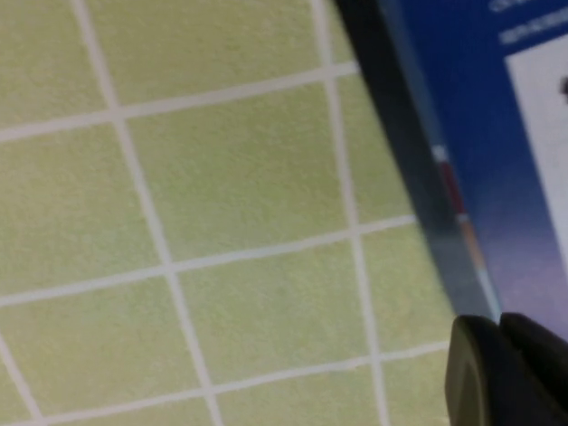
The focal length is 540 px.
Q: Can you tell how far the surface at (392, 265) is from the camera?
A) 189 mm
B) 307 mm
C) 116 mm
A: A
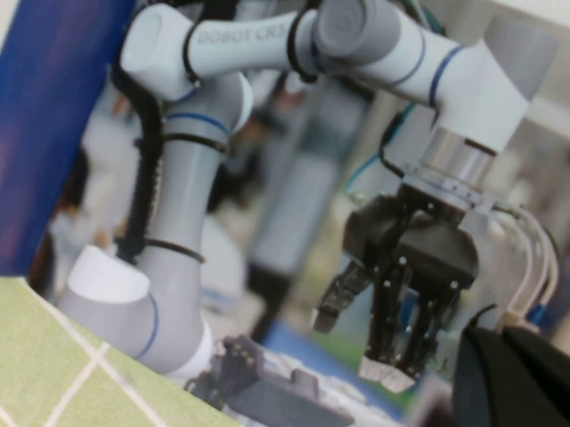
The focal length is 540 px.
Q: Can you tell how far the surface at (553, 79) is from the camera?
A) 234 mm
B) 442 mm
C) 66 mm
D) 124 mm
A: D
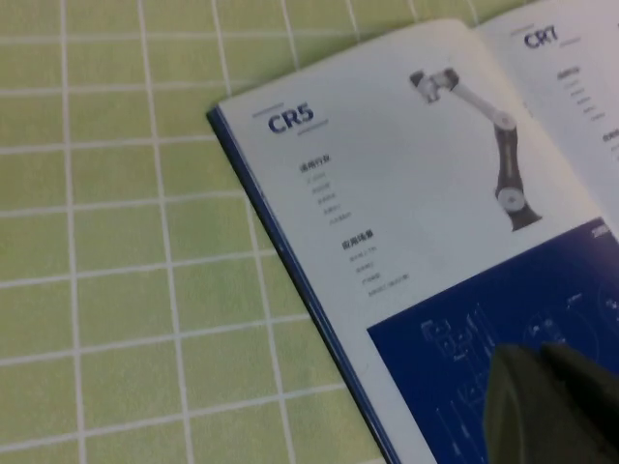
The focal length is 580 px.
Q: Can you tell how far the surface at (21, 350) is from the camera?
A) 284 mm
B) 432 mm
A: A
